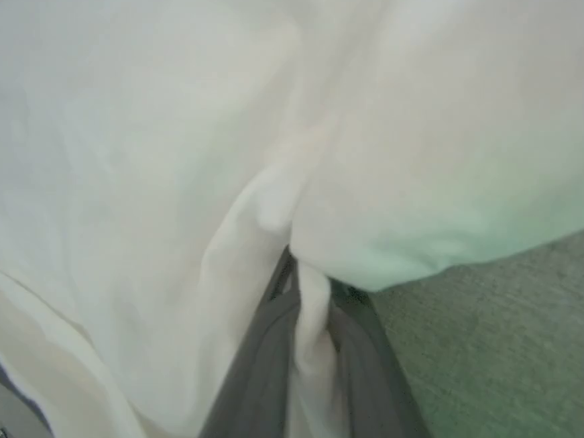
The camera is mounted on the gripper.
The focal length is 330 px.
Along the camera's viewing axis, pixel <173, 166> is 13.6 cm out.
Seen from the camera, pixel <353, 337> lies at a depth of 7.0 cm.
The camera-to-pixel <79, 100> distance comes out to 15.6 cm.
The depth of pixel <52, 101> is 16.1 cm.
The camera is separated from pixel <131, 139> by 14.4 cm.
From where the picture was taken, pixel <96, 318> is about 14.8 cm away.
